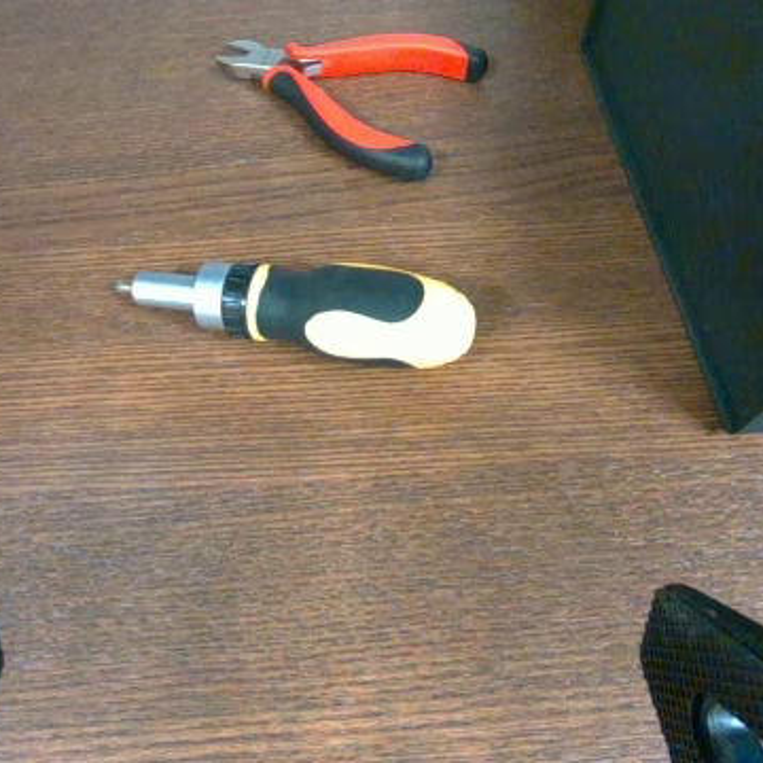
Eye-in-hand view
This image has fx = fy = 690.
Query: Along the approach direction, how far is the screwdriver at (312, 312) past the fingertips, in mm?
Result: 120 millimeters
